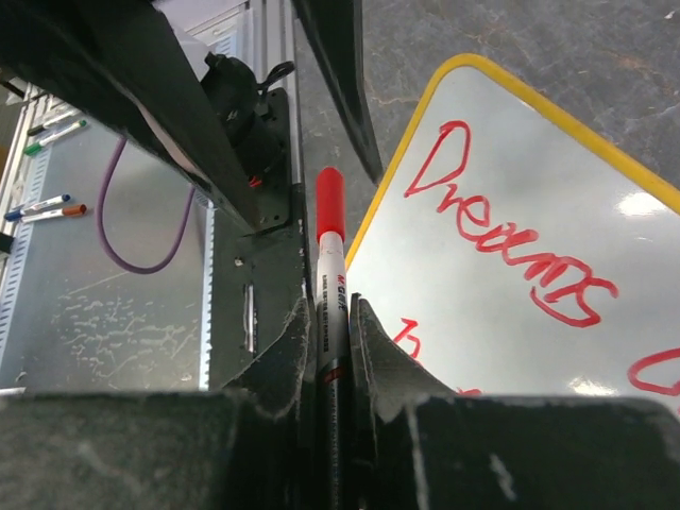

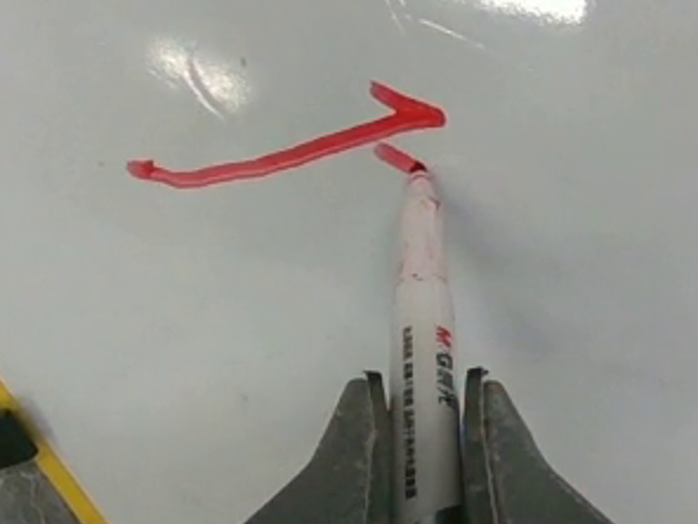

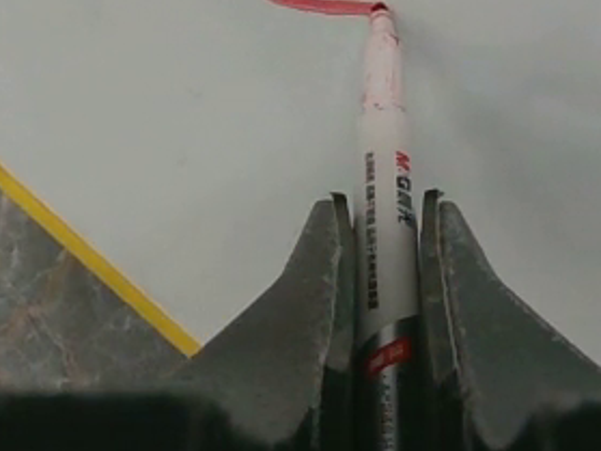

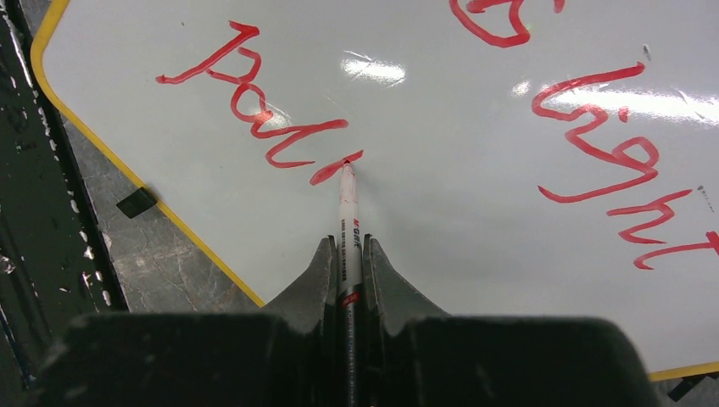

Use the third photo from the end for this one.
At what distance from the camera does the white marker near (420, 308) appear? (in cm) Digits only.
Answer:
15.4
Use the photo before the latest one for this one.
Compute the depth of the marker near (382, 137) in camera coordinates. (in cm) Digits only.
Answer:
15.4
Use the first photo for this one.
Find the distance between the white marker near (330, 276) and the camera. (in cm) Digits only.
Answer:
15.1
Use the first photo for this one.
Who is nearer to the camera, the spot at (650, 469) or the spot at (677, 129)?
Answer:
spot at (650, 469)
